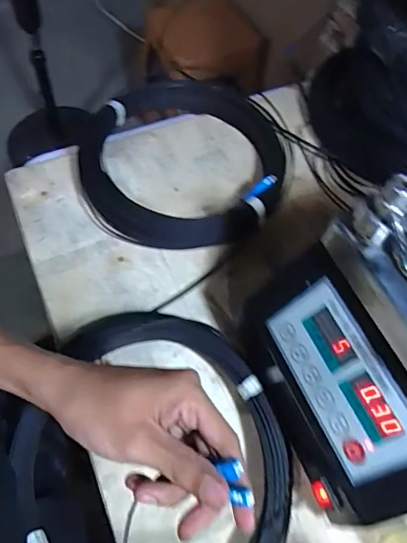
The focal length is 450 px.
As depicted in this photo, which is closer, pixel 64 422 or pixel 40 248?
pixel 64 422

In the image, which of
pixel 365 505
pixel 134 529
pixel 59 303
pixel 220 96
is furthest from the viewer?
pixel 220 96

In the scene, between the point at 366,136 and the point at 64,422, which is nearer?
the point at 64,422

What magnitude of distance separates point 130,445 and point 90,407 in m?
0.03

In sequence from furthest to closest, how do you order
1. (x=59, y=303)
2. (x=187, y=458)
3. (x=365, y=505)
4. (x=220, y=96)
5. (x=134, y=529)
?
(x=220, y=96) → (x=59, y=303) → (x=134, y=529) → (x=365, y=505) → (x=187, y=458)

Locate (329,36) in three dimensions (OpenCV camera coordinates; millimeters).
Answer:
(329, -619, 1115)

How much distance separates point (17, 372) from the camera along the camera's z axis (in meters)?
0.32

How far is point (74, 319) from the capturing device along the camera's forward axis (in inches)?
22.04

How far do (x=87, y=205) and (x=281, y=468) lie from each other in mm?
405

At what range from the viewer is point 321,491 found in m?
0.47

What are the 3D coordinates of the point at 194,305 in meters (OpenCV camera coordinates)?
(-0.013, 0.039, 0.589)

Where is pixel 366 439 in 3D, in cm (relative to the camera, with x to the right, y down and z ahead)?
(13.5, 13.5, 40.9)

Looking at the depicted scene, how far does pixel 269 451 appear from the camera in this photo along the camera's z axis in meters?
0.50

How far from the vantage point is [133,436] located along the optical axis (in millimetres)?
298

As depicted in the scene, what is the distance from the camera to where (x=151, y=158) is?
0.67 m

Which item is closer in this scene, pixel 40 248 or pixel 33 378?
pixel 33 378

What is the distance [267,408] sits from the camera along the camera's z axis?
0.51m

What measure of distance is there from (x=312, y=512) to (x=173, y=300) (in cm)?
26.9

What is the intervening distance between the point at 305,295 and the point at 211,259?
203 mm

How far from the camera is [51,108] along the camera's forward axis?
1.73 metres

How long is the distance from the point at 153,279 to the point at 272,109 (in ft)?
1.19

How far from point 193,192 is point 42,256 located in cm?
23.6

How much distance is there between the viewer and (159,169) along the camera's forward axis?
0.67 metres
